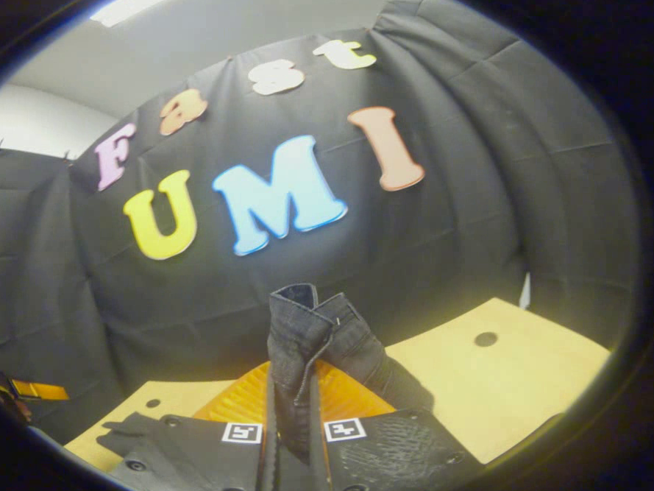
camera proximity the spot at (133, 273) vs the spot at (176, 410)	spot at (176, 410)
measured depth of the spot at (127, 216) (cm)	62.3
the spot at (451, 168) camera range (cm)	62.9
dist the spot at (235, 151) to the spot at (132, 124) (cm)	65.1
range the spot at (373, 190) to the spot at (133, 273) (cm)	85.1
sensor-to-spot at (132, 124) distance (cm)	64.8
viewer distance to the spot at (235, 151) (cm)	63.5
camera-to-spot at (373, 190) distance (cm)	62.9
